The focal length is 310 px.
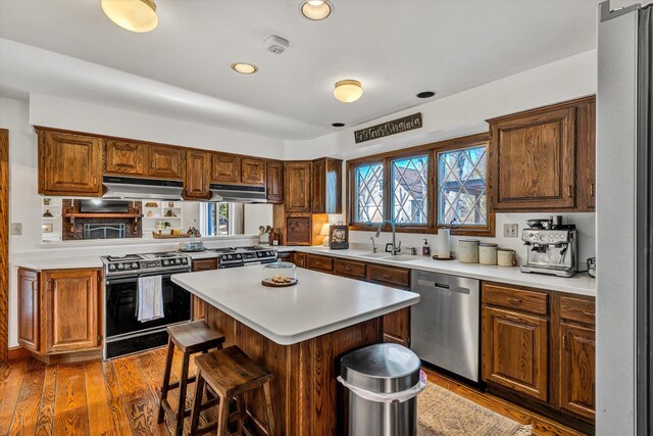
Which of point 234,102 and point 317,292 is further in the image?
point 234,102

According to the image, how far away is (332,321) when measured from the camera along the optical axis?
1375mm

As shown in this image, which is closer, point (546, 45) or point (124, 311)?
point (546, 45)

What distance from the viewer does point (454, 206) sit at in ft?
11.2

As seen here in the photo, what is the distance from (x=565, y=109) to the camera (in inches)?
89.4

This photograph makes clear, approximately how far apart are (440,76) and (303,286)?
2024 mm

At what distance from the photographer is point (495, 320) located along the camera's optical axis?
236cm

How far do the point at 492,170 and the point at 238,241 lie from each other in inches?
134

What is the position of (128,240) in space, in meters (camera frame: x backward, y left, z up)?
(-3.72, 2.36, -0.27)

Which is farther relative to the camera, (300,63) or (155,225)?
(155,225)

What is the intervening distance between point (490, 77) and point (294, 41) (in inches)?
65.3

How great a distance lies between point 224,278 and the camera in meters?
2.29

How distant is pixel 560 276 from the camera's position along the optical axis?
2.24 metres

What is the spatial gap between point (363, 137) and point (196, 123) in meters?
2.09

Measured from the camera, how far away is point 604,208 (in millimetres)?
676

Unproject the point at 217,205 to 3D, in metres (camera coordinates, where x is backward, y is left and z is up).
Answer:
(-4.39, 1.52, 0.17)

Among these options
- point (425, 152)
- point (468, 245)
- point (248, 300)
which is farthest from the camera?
point (425, 152)

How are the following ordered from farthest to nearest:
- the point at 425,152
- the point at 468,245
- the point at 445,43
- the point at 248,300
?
1. the point at 425,152
2. the point at 468,245
3. the point at 445,43
4. the point at 248,300

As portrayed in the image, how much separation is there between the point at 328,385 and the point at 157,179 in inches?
122

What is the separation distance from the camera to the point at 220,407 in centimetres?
142

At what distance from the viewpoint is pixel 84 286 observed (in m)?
2.95

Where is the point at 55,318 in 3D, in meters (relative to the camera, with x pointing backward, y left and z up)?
(-2.87, 2.48, -0.92)

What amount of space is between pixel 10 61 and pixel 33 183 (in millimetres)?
1331
